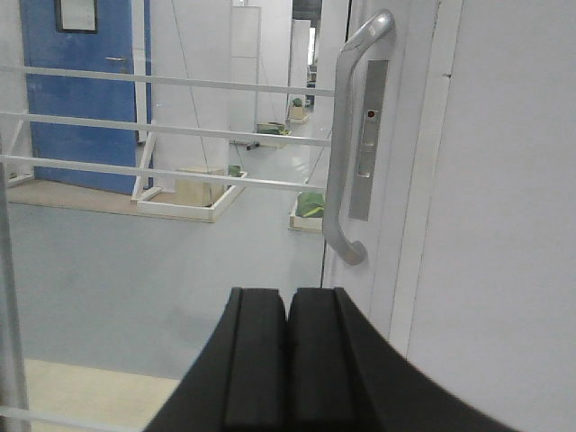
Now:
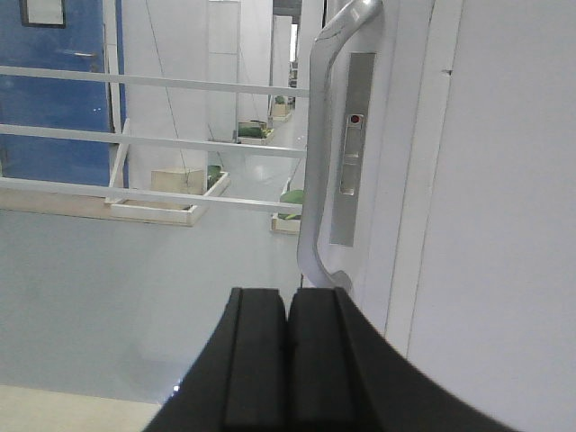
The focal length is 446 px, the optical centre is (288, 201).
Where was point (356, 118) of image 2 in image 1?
[372, 113]
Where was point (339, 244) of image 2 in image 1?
[357, 218]
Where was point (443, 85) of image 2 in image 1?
[443, 86]
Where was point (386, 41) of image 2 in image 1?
[397, 51]
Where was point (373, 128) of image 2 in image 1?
[385, 122]
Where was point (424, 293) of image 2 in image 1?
[428, 263]
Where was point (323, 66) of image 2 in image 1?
[346, 70]
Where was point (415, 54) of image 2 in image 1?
[421, 61]
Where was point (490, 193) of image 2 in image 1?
[484, 177]
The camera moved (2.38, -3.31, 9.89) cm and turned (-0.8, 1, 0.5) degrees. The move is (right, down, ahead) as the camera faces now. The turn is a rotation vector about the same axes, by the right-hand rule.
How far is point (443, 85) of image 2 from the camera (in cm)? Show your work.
Match in image 1: (443, 86)
Lens distortion: small
Without the rotation = (443, 86) rotated by (0.8, -1, -0.5) degrees = (434, 79)
Parallax in x = 434 - 443 = -9 px, too small to triangulate
Depth by eye ≈ 46.7 cm
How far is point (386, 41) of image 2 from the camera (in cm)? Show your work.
Match in image 1: (397, 51)
Lens distortion: small
Without the rotation = (397, 51) rotated by (0.8, -1, -0.5) degrees = (388, 44)
Parallax in y = 44 - 41 = 3 px, too small to triangulate
Depth by eye ≈ 45.8 cm
